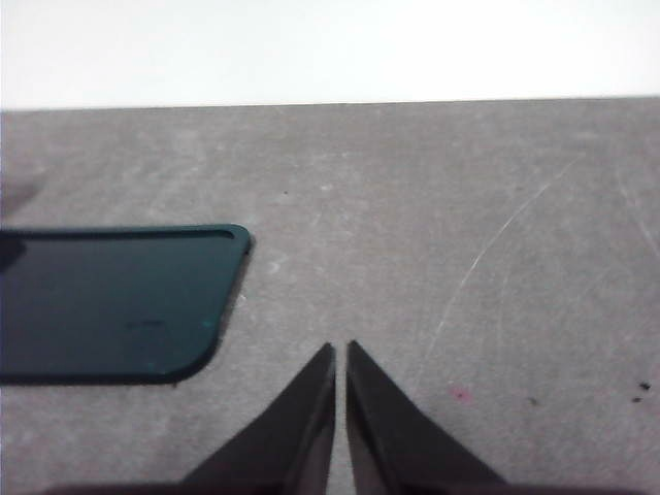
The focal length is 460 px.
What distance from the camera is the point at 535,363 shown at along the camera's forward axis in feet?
0.869

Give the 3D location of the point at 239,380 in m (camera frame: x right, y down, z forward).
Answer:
(-0.056, 0.076, 0.264)

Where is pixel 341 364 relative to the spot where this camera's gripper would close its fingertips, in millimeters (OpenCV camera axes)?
(1, 39, 147)

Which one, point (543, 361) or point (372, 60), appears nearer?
point (543, 361)

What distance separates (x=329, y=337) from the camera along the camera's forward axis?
0.288m

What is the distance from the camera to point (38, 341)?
11.46 inches

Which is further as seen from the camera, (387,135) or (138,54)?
(138,54)

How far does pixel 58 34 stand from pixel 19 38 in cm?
6.0

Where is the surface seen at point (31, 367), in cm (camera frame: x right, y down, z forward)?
(-17.9, 7.1, 27.2)

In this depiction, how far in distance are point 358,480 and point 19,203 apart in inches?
19.04

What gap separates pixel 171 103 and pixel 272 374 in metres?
0.540

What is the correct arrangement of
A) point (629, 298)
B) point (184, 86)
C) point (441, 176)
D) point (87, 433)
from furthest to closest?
point (184, 86)
point (441, 176)
point (629, 298)
point (87, 433)

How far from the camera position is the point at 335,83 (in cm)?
65.0

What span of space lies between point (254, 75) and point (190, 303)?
0.435 metres

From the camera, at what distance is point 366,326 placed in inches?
11.64

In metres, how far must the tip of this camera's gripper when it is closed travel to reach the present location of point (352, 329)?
0.172

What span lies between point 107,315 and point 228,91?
17.49 inches

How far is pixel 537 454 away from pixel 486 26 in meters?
0.547

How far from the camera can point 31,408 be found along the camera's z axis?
0.253 m

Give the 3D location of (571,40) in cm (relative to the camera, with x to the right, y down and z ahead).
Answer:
(30.2, -26.6, 60.4)

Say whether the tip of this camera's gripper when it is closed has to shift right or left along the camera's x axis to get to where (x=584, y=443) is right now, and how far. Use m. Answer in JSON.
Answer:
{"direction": "right", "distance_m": 0.117}

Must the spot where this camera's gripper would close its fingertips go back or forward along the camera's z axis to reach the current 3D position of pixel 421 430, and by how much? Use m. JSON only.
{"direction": "back", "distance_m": 0.044}

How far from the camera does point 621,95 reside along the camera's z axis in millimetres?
640

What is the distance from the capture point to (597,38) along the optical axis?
601mm

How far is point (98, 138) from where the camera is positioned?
593 millimetres

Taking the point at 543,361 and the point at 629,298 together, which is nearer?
the point at 543,361

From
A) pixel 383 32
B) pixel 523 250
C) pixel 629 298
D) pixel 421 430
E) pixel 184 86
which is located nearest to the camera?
pixel 421 430
